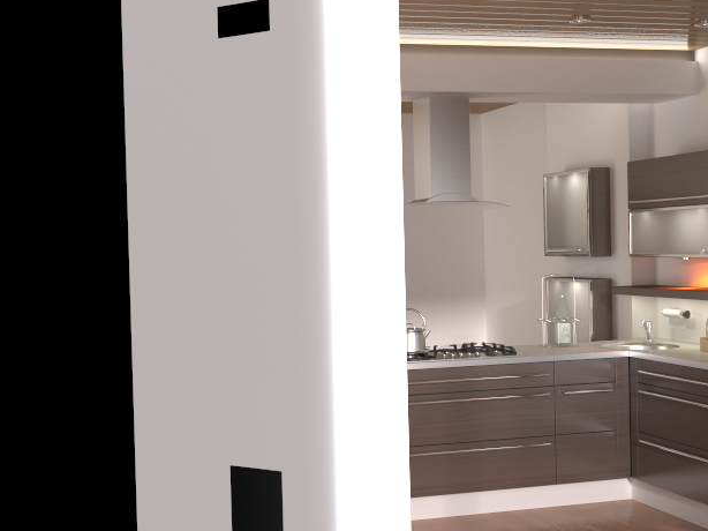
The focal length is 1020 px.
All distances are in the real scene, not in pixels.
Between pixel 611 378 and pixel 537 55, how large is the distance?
76.3 inches

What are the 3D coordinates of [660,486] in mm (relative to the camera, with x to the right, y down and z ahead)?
(1725, 1251, 5954)

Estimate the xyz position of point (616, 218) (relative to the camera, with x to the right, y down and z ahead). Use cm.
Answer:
(174, -31, 701)

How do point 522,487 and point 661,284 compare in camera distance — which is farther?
point 661,284

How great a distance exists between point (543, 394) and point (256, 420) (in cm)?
420

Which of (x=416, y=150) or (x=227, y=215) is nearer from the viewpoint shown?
(x=227, y=215)

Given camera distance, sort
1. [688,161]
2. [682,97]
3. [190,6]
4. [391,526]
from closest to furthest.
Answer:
[190,6] → [391,526] → [688,161] → [682,97]

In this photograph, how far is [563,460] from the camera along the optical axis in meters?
6.07

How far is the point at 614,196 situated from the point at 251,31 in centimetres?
539

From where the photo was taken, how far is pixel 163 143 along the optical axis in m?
1.95

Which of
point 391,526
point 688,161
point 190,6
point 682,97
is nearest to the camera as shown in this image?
point 190,6

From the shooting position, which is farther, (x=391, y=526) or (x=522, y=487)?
(x=522, y=487)

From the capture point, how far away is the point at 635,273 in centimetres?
688

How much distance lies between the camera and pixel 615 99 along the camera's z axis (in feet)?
21.4

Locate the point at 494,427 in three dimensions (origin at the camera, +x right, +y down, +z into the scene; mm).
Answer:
(795, 925, 5923)

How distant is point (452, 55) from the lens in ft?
19.5

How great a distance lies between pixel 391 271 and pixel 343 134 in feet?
0.99

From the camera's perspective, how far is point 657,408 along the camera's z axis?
5953 mm

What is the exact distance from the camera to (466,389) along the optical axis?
5.87m

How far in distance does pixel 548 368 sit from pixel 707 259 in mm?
1244

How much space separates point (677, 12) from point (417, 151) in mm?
1597

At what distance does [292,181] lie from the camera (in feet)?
6.66

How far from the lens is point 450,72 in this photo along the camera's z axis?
589cm
